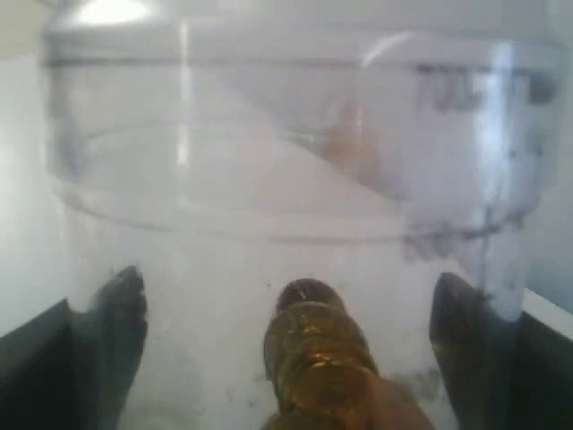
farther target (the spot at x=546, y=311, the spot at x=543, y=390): spot at x=546, y=311
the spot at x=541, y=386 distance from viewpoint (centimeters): 7.4
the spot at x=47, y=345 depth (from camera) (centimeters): 7.8
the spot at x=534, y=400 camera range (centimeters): 7.6
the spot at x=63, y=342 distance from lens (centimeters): 8.1
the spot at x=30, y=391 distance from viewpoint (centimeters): 6.9
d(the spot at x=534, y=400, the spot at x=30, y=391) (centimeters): 8.2
